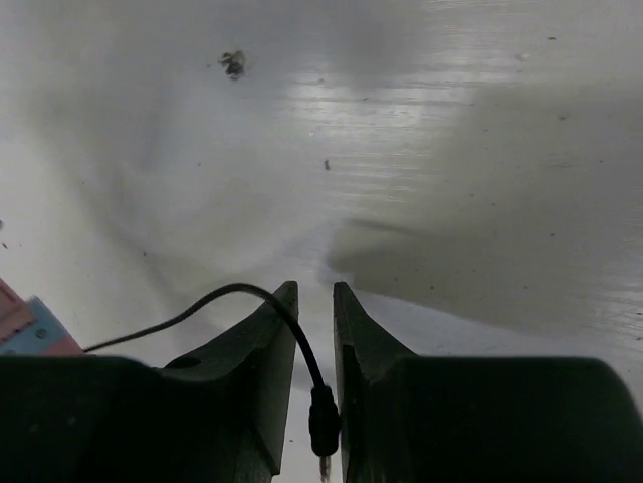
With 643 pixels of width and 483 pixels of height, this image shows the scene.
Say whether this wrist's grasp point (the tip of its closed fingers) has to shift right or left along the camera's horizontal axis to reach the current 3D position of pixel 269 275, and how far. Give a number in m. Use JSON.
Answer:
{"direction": "left", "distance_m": 0.021}

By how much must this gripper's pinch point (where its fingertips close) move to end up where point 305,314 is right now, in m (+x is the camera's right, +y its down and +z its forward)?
(-0.005, 0.014, 0.023)

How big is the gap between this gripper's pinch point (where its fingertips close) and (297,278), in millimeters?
19

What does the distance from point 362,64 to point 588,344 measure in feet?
0.352

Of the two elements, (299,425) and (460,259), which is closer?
(460,259)

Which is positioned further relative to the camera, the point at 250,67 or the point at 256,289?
the point at 256,289

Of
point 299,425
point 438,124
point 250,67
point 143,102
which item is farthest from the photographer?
point 299,425

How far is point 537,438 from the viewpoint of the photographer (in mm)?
30

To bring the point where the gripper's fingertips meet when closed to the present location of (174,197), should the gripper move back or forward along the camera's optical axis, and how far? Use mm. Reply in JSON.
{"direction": "forward", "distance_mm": 36}

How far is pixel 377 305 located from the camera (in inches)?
5.93

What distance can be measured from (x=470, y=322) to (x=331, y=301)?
5.5 centimetres

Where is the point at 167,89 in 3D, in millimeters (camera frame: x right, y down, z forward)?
(-66, -61, 159)

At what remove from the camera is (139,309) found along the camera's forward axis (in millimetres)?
247

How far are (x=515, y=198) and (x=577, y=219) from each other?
16 mm

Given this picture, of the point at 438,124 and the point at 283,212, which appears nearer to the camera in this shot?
the point at 438,124

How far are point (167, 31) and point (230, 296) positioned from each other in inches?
4.60

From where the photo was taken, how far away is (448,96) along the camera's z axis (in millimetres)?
109

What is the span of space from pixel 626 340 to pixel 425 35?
10.2 centimetres

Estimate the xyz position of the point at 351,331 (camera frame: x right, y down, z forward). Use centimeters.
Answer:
(0.5, 2.2, 9.4)

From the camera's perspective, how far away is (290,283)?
0.461 feet

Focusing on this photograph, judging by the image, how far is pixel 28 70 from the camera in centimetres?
20.1

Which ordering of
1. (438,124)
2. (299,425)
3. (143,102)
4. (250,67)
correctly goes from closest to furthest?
(438,124)
(250,67)
(143,102)
(299,425)

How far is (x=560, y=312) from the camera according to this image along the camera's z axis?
0.117 meters

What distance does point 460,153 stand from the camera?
113mm

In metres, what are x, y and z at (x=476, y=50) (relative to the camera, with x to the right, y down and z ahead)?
(0.038, -0.048, 0.101)

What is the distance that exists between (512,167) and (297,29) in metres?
0.077

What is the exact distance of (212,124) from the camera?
0.155 meters
